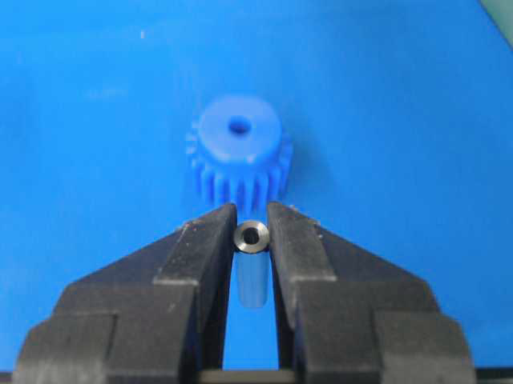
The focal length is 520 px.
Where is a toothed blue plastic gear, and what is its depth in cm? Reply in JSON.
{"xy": [239, 147], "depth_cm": 28.8}
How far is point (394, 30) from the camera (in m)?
0.420
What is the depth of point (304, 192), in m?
0.332
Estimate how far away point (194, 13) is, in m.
0.419
